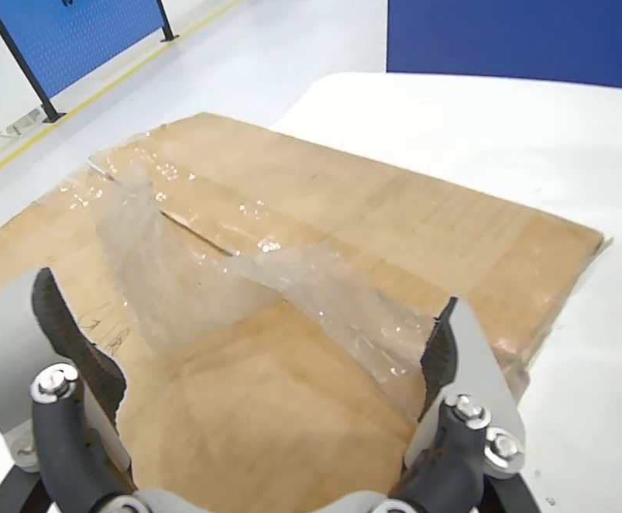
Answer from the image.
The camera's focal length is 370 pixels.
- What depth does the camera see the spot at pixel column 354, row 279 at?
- about 6.8 inches
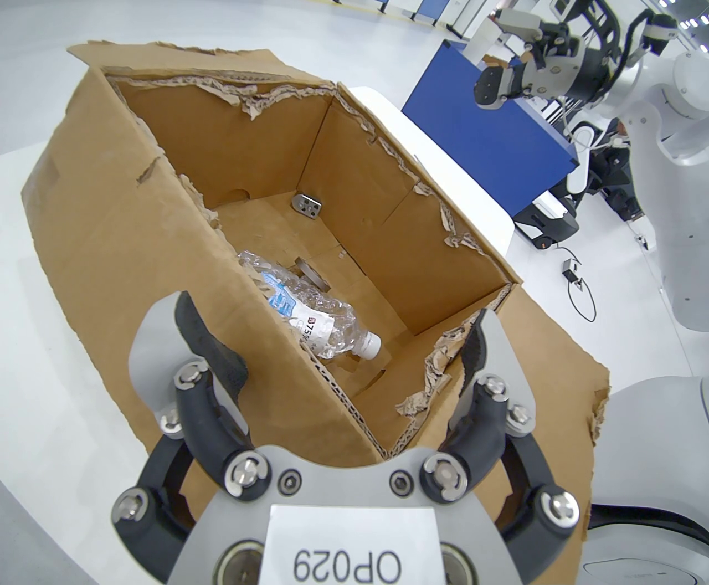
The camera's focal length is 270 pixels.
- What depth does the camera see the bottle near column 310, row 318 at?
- about 10.2 inches
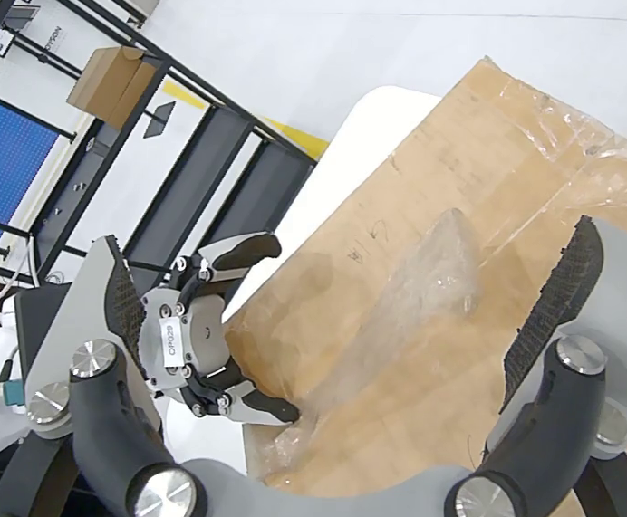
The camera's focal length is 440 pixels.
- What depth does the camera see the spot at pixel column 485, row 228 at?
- about 9.7 inches
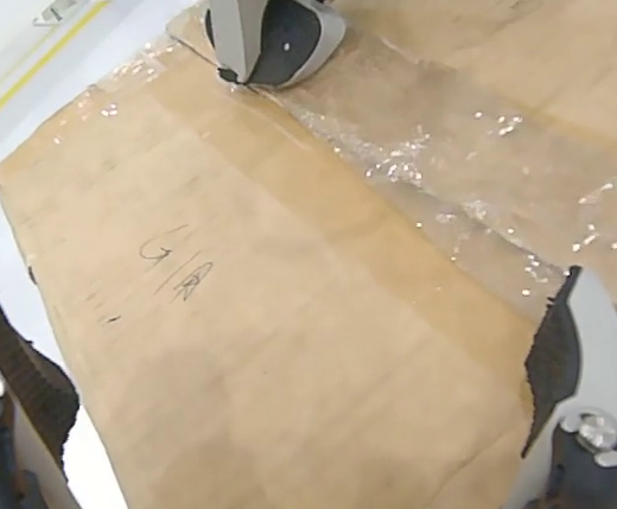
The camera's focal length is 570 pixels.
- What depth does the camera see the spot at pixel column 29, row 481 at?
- about 2.9 inches
